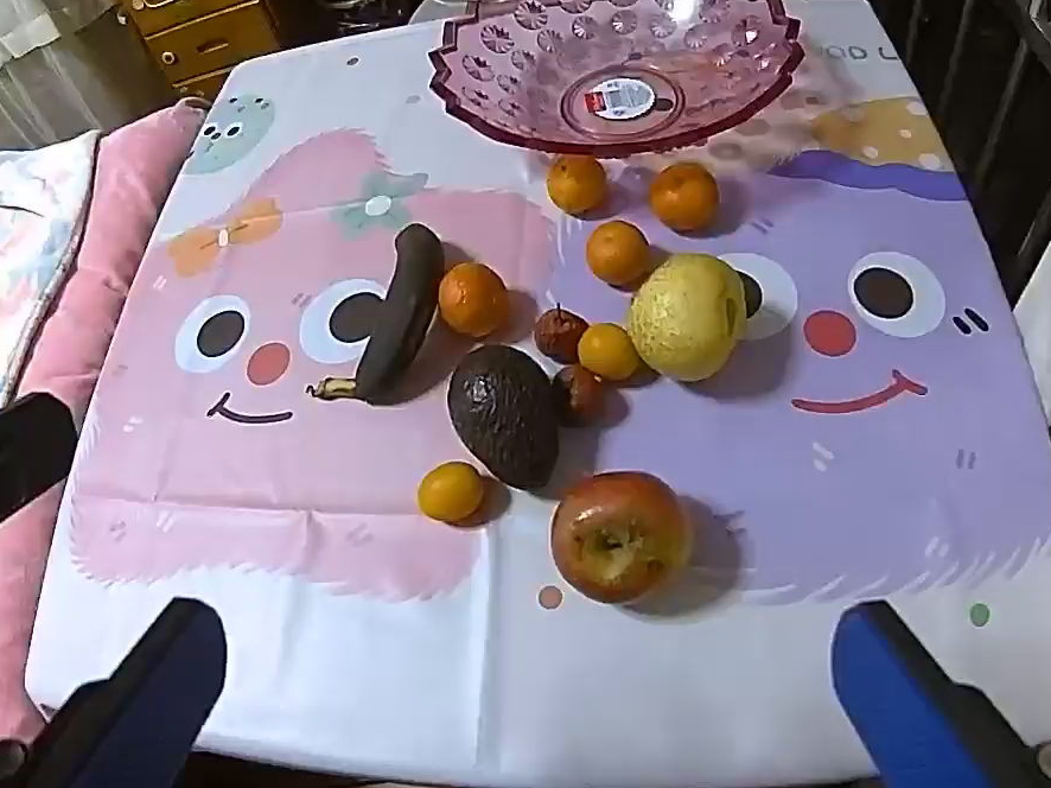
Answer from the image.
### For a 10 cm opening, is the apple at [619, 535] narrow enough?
Yep

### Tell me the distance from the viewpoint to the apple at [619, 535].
32.5 cm.

